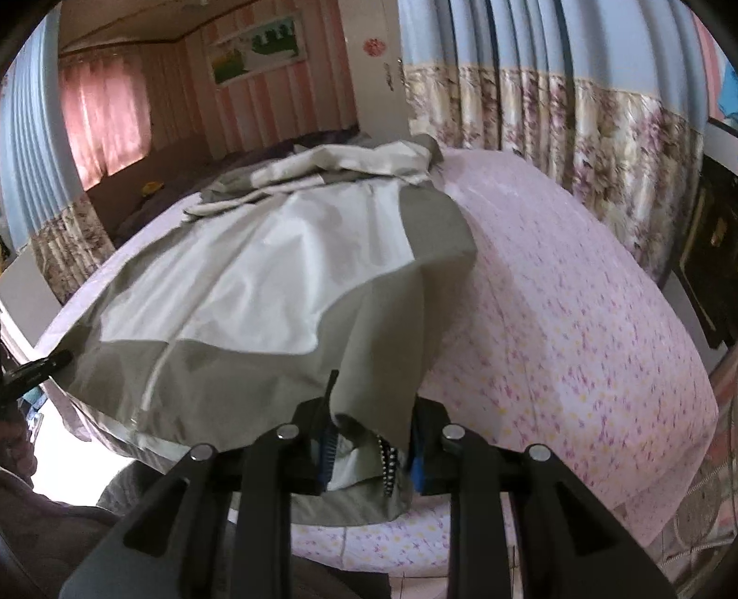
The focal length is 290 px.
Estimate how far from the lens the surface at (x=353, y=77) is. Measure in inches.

82.4 in.

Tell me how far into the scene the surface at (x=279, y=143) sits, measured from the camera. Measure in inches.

109.8 in from the camera.

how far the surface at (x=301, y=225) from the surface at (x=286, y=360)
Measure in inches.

6.4 in

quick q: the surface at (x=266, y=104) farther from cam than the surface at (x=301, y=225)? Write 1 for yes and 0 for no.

1

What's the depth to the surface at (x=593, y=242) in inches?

Maybe 9.7 in.

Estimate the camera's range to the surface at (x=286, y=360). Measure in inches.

I'd say 7.2 in.

